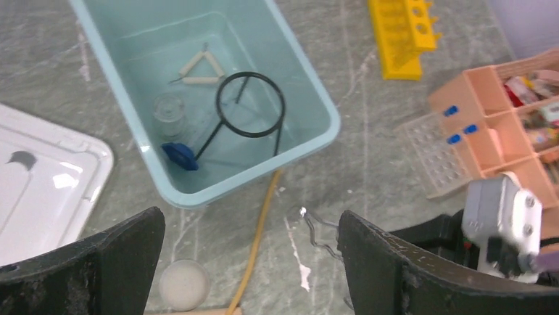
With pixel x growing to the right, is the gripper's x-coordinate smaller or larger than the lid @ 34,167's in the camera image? Larger.
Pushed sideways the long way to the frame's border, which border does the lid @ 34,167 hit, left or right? Right.
